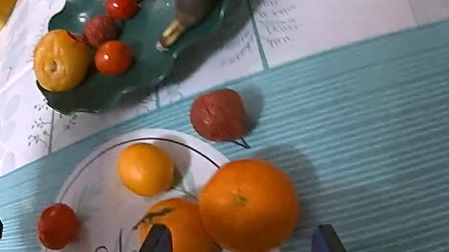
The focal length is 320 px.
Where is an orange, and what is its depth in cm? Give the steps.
Position in the image: (250, 199)
Opposite edges: (200, 207), (298, 207)
Size in pixels = 298 - 200 = 98 px
True size ≈ 4.5 cm
Distance from the camera = focal length · true size / size in pixels = 320 · 4.5 / 98 = 14.7 cm
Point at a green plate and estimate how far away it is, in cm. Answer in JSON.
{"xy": [98, 94], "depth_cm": 23.1}
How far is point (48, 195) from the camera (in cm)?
24.0
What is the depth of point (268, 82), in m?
0.19
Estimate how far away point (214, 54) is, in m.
0.21
